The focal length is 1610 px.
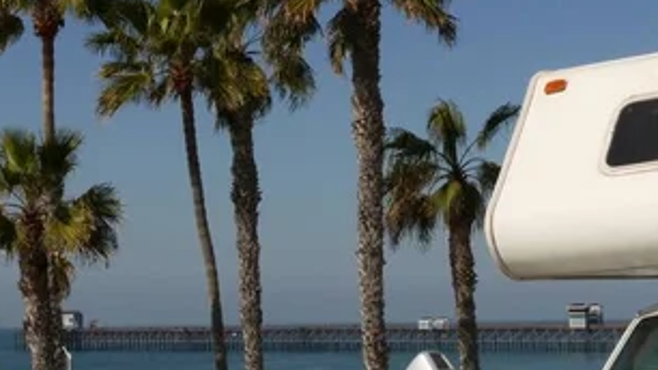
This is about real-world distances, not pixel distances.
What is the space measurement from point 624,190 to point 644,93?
0.59 m

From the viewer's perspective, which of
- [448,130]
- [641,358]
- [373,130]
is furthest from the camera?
[448,130]

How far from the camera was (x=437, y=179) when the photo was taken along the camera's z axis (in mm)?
31642

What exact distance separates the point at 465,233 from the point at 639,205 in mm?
25186

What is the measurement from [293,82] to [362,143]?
2.71 metres

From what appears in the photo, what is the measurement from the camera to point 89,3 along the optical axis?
26.8 m

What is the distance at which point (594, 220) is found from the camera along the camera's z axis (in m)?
6.60

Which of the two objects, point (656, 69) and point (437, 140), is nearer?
point (656, 69)

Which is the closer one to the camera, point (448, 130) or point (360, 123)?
point (360, 123)

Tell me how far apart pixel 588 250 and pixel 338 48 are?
19.0 metres

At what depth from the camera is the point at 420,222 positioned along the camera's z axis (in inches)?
1246

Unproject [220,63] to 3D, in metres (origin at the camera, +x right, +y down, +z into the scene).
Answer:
(-1.82, -2.04, 27.20)

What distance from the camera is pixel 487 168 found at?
1242 inches

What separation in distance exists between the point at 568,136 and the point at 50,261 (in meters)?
20.4

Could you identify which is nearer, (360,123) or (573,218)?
(573,218)

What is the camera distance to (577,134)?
22.9 feet

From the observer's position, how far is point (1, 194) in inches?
1011

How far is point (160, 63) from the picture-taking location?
1073 inches

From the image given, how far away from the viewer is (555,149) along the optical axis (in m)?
7.02

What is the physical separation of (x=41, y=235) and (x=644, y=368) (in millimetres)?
20045

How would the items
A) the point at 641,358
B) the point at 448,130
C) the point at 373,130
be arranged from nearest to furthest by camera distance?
the point at 641,358 < the point at 373,130 < the point at 448,130

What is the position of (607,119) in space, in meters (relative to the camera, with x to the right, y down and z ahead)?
(1.21, -0.28, 6.95)

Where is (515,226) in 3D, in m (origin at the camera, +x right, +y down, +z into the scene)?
(0.79, 0.18, 6.83)
